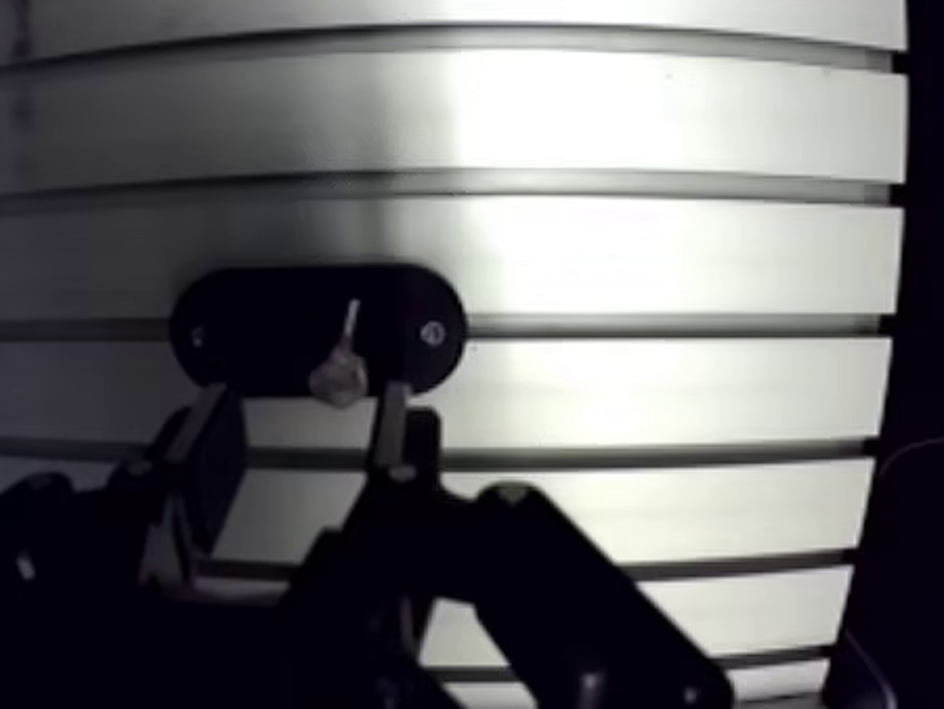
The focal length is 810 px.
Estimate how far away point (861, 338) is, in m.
0.277
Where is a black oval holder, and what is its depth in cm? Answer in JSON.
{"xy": [259, 315], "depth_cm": 27.0}
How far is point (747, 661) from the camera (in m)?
0.317
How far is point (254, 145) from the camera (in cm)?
26.5
